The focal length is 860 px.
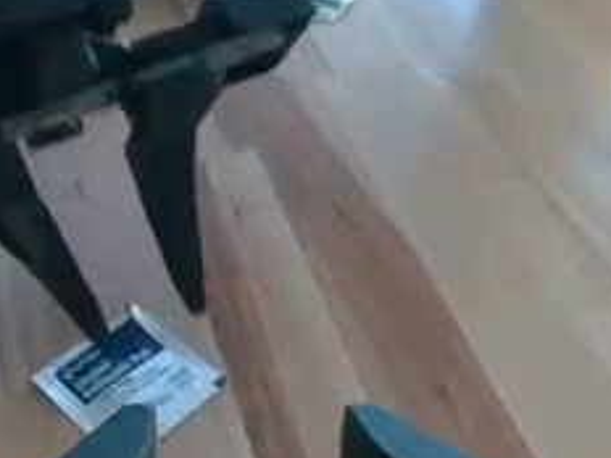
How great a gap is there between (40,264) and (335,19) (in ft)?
0.875

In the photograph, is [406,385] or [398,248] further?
[398,248]

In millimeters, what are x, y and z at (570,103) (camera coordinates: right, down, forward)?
(124, -59, 434)

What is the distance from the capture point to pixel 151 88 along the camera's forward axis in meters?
0.275

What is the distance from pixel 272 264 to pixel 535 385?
0.345 feet

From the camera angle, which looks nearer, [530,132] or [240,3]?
[240,3]

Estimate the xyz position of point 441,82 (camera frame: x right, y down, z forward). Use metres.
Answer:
(0.064, -0.071, 0.439)

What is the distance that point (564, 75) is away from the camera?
451mm

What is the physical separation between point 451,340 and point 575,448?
55 mm

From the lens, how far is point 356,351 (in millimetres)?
308

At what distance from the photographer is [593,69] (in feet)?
1.499

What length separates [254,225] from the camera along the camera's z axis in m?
0.352

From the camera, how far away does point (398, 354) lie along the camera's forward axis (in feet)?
1.015

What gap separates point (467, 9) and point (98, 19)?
0.297m

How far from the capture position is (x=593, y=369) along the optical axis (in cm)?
31.2

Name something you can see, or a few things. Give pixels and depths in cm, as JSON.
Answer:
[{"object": "square packet", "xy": [125, 375], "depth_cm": 29.0}]

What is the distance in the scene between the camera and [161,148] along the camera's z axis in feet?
0.914
